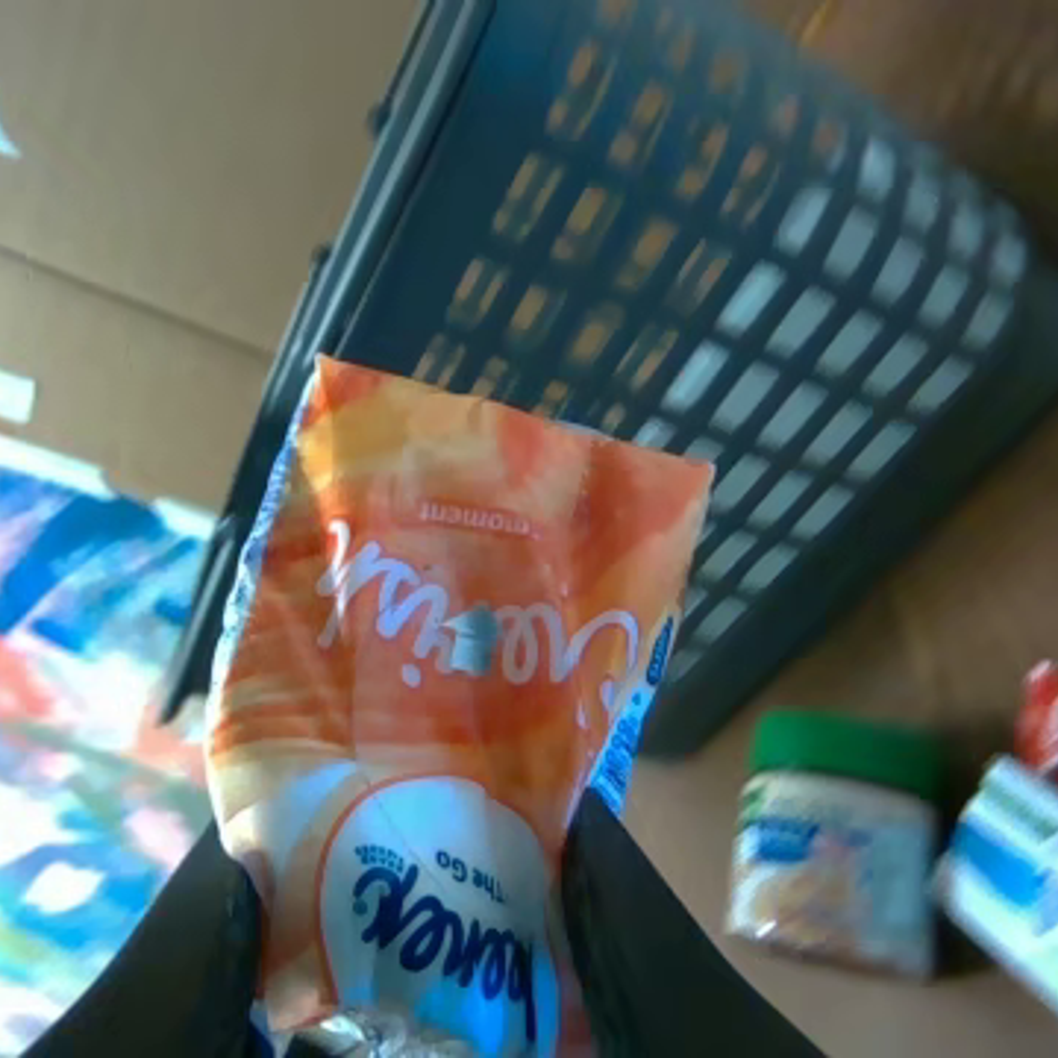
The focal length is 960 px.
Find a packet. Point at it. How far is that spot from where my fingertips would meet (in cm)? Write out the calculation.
Where the fingertips would meet: at (392, 875), depth ≈ 9.5 cm
Packet: at (451, 612), depth ≈ 9.2 cm
Ahead = object depth − fingertip depth = 9.2 − 9.5 = -0.3 cm
Right of the fingertips ≈ 0.6 cm
Down from the fingertips ≈ -2.6 cm
Straight-line distance = √(ahead² + right² + down²) = √((-0.3)² + 0.6² + (-2.6)²) = 2.7 cm
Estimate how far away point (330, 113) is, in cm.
75.5
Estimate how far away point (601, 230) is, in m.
0.320
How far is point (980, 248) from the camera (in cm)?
34.8
